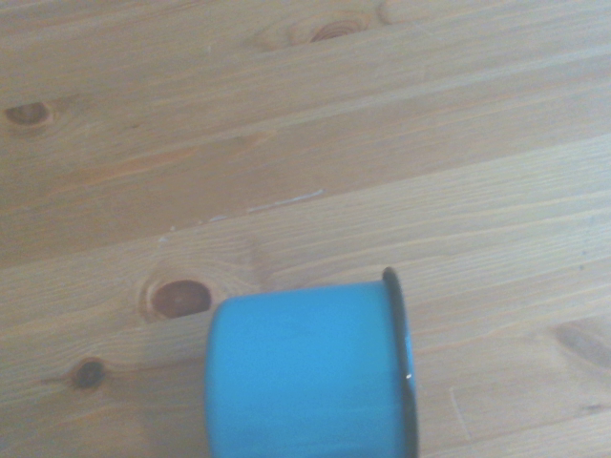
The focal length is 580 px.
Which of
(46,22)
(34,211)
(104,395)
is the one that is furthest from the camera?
(46,22)

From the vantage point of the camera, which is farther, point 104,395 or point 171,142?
point 171,142

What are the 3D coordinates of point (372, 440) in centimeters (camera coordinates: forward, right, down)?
(21.7, 2.5, 7.9)

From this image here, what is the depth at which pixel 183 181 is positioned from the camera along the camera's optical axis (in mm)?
324

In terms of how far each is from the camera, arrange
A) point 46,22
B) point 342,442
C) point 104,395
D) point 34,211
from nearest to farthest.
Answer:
point 342,442, point 104,395, point 34,211, point 46,22

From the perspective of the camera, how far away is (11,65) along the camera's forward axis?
0.343 meters

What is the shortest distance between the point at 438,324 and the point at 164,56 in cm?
21.9

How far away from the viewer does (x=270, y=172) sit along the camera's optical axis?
0.324m

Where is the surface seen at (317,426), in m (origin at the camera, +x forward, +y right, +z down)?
(0.218, 0.004, 0.074)

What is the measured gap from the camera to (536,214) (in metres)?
0.316

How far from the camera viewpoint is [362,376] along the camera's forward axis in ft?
0.719

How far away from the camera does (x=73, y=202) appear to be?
1.058 ft

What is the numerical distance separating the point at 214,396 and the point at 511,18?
0.274 metres

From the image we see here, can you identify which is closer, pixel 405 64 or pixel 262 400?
pixel 262 400

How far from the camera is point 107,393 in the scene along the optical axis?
0.979 ft

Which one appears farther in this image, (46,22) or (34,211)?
(46,22)

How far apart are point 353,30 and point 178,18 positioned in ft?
0.344

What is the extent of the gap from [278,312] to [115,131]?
163 mm

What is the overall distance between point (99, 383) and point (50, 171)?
4.77 inches

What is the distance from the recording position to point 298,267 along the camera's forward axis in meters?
0.311

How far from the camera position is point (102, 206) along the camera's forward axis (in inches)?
12.66

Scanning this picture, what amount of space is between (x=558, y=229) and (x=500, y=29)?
0.405 ft

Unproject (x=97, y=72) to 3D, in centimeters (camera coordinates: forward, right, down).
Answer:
(34.1, -12.1, -9.2)
